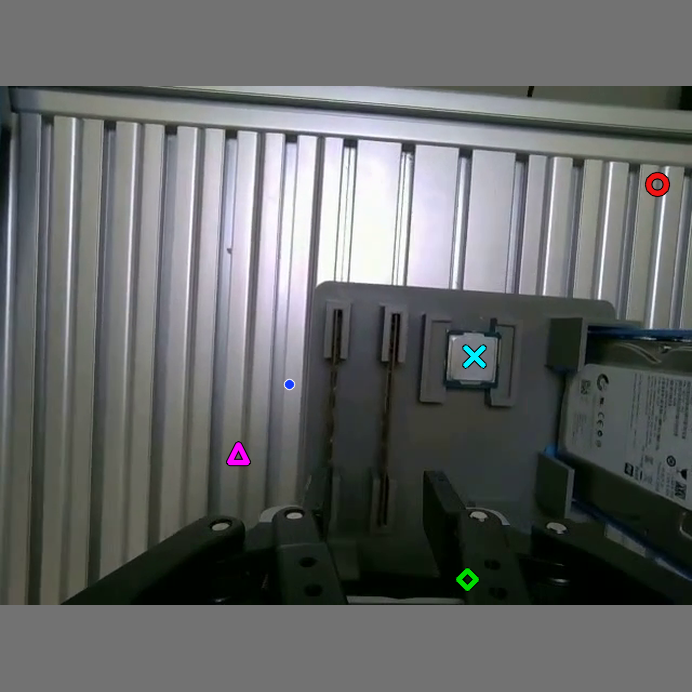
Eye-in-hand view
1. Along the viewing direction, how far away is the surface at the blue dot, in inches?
11.5 inches
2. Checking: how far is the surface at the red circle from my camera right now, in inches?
11.6 inches
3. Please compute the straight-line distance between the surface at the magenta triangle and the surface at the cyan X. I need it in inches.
6.7 inches
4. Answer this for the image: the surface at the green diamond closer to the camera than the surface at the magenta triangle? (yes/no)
Yes
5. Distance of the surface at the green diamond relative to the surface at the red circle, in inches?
13.0 inches
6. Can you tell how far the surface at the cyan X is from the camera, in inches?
10.8 inches
